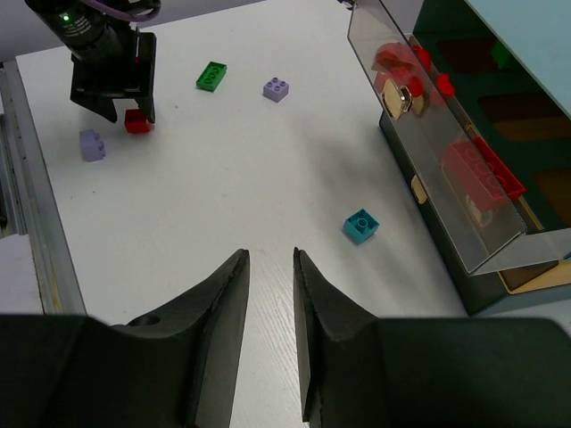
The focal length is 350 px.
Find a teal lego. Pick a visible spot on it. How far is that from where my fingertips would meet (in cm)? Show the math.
Where the fingertips would meet: pixel (270, 258), depth ≈ 14.9 cm
Teal lego: pixel (361, 226), depth ≈ 46.0 cm
Forward = object depth − fingertip depth = 46.0 − 14.9 = 31.1 cm
Right of the fingertips ≈ 10.6 cm
Down from the fingertips ≈ -0.8 cm
Straight-line distance = √(forward² + right² + down²) = √(31.1² + 10.6² + (-0.8)²) = 32.9 cm
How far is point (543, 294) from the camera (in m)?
0.376
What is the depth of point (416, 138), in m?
0.316
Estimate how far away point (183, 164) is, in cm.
51.0
